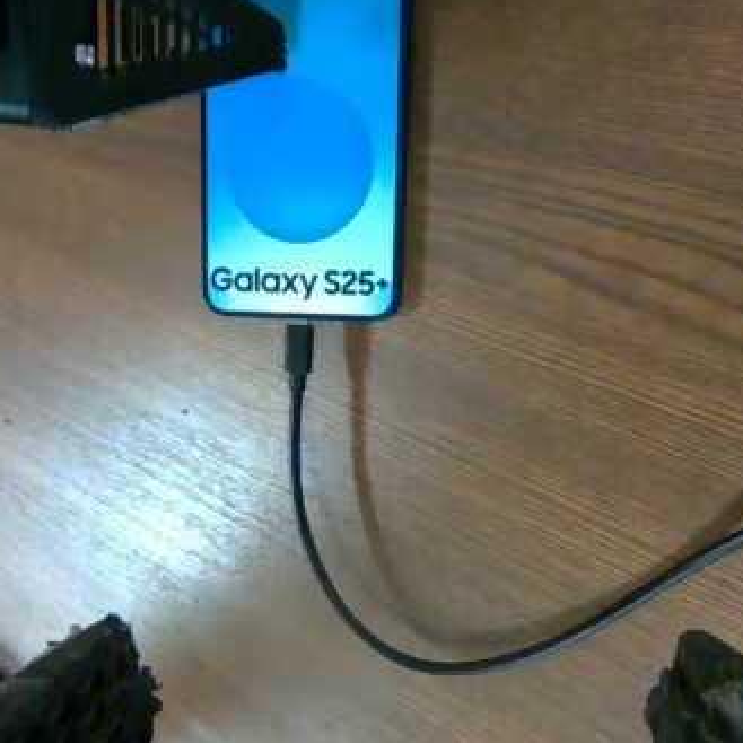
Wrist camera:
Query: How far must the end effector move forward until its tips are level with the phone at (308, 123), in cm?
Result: 21.2 cm ahead.
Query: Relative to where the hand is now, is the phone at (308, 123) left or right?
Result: Should be left.
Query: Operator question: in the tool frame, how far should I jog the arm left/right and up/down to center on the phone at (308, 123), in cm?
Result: Go 3.8 cm to the left and 5.0 cm up.
